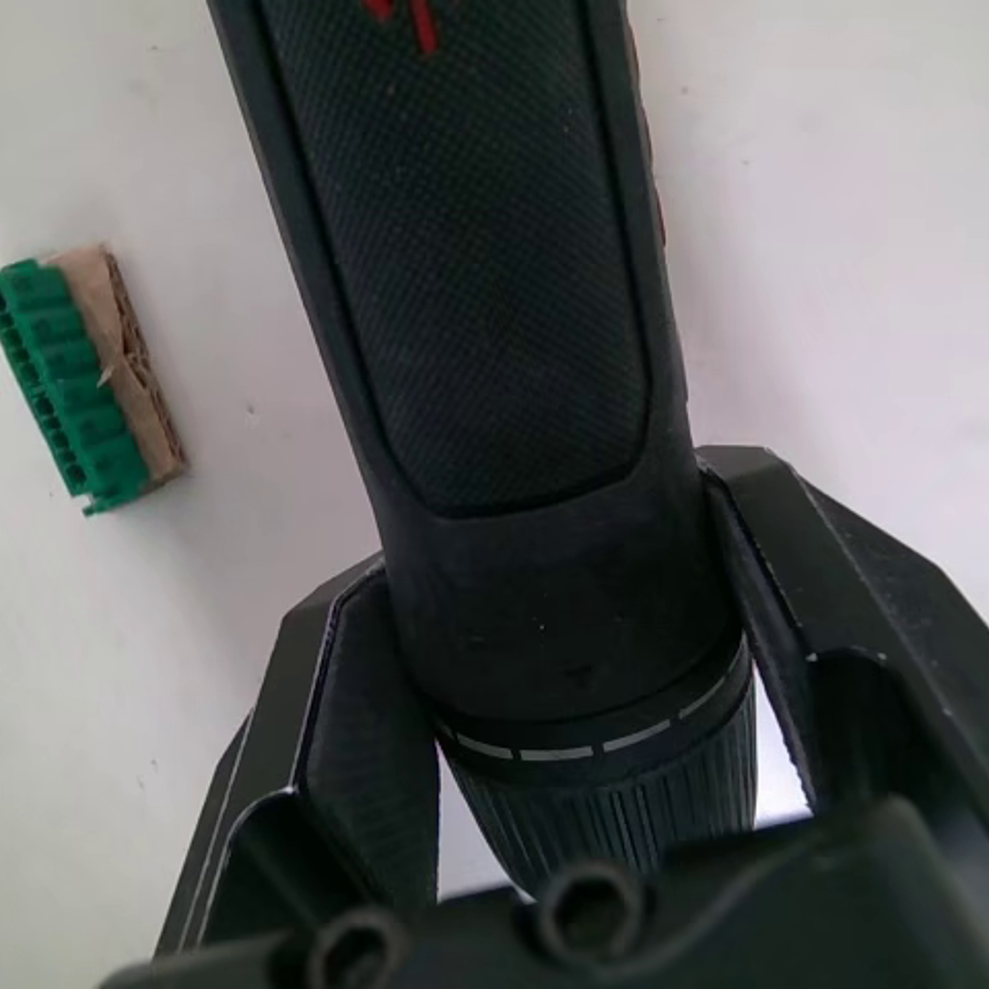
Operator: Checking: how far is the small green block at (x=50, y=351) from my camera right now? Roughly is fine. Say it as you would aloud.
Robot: Fourteen centimetres.
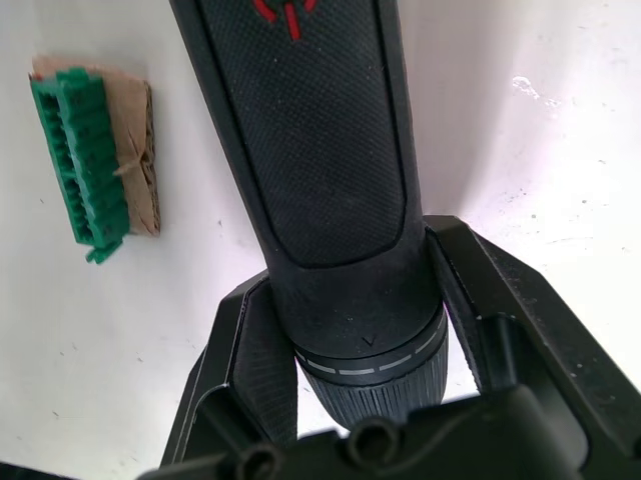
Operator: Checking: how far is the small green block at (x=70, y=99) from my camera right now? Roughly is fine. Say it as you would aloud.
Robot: Nine centimetres.
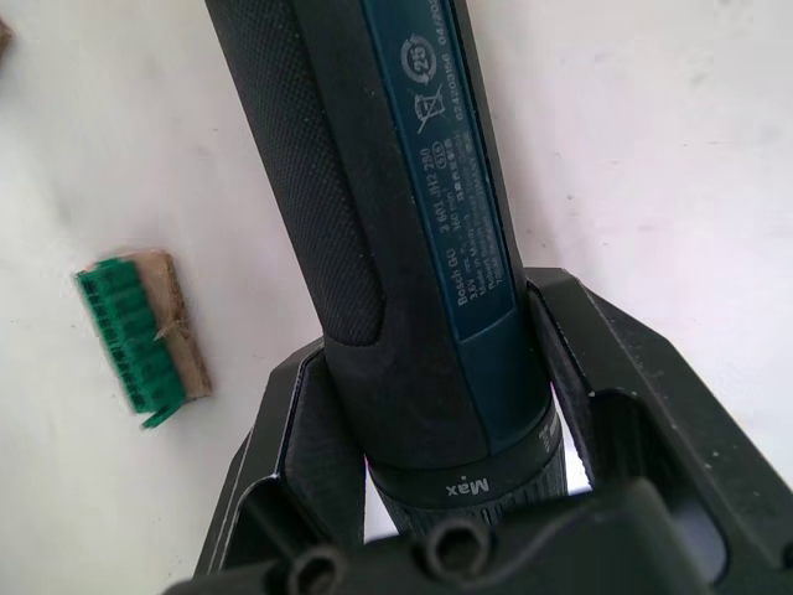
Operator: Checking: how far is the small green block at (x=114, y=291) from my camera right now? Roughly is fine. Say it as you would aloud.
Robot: Thirteen centimetres.
